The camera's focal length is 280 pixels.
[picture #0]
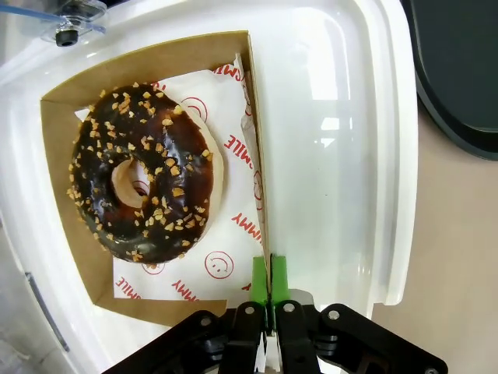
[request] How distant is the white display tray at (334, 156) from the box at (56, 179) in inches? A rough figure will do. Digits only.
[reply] 6
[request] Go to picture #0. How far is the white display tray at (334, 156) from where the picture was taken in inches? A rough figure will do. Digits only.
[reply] 5
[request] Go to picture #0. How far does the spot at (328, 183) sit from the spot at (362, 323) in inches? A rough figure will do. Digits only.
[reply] 3
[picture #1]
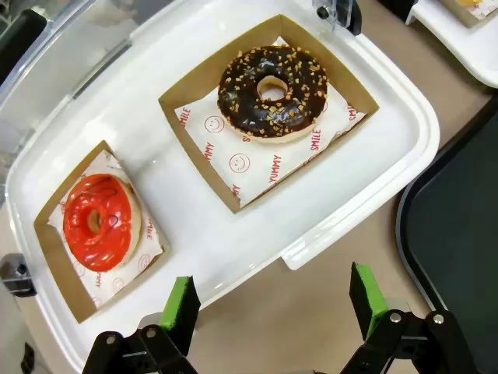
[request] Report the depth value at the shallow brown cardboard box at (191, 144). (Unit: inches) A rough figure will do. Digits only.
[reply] 10
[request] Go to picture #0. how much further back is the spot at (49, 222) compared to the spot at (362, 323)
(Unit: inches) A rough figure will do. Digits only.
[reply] 4
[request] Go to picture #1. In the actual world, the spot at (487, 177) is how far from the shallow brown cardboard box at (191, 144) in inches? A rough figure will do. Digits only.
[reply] 11
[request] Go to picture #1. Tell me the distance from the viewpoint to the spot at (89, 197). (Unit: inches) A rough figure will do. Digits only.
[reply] 9
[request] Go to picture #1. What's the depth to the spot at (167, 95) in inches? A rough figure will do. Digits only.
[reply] 9
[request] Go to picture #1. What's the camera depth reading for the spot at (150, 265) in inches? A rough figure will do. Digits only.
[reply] 9
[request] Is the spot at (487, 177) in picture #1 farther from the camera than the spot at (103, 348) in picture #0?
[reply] no
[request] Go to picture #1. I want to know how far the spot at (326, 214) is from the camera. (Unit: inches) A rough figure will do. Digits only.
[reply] 9
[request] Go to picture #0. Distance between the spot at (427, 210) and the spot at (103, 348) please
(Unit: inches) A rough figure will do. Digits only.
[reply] 12
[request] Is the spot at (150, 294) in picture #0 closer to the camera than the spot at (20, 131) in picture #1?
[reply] yes
